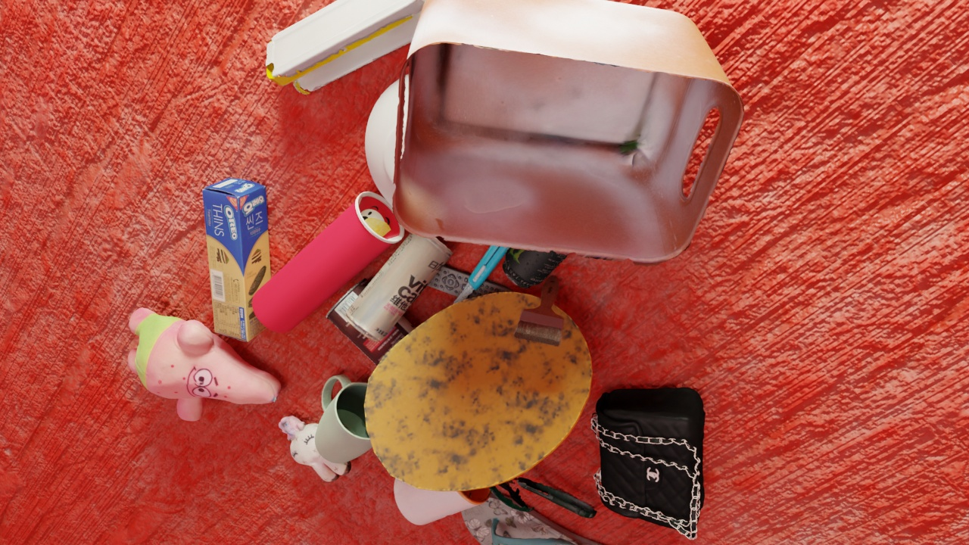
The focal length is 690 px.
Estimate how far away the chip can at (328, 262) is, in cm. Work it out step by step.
Edge pixels: (263, 325), (390, 204)
Real size parallel to the image plane ≈ 21.4 cm
Size in pixels = √((390 - 263)² + (325 - 204)²) = 175 px
Distance from the camera = focal length × real size / size in pixels = 690 × 21.4 / 175 = 84.4 cm
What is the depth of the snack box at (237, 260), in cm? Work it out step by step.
Edge pixels: (233, 177), (243, 341)
Real size parallel to the image plane ≈ 21.2 cm
Size in pixels = √((243 - 233)² + (341 - 177)²) = 164 px
Distance from the camera = focal length × real size / size in pixels = 690 × 21.2 / 164 = 89.2 cm
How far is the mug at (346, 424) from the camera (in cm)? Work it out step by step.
Edge pixels: (343, 374), (343, 463)
Real size parallel to the image plane ≈ 11.8 cm
Size in pixels = 463 - 374 = 89 px
Distance from the camera = focal length × real size / size in pixels = 690 × 11.8 / 89 = 91.5 cm
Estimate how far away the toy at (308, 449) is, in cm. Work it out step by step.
Edge pixels: (284, 416), (336, 479)
Real size parallel to the image plane ≈ 11.7 cm
Size in pixels = √((336 - 284)² + (479 - 416)²) = 82 px
Distance from the camera = focal length × real size / size in pixels = 690 × 11.7 / 82 = 98.5 cm
